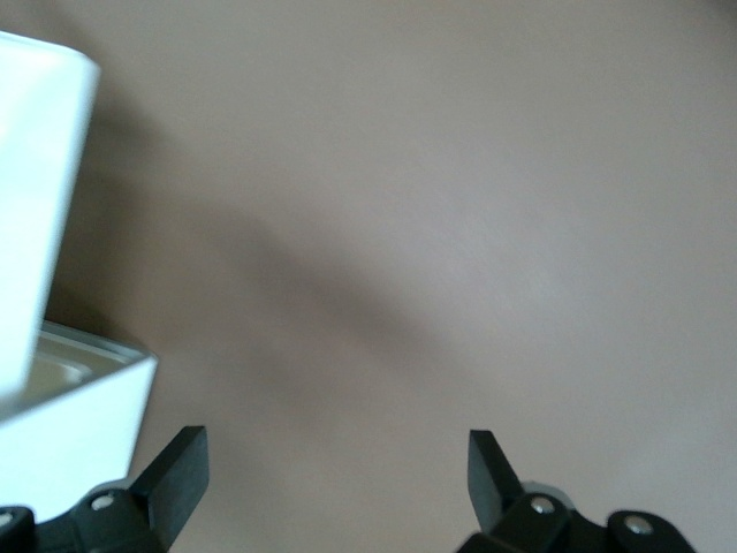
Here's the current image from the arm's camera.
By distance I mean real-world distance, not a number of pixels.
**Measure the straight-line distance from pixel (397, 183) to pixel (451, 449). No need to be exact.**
25 cm

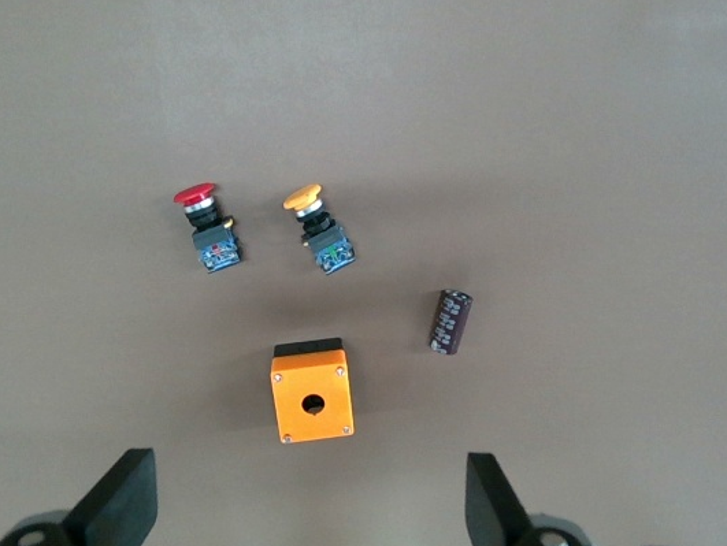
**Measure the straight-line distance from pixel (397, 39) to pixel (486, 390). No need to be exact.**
38 cm

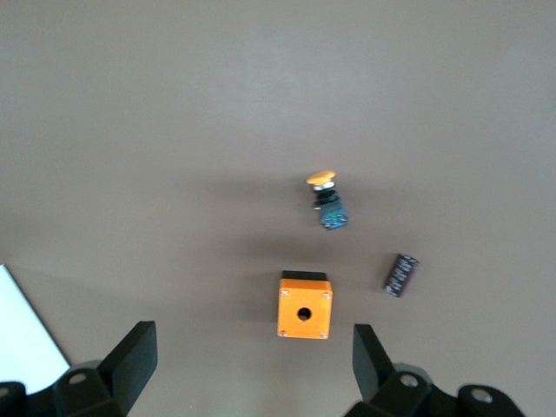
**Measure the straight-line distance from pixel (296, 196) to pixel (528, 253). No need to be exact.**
37 cm

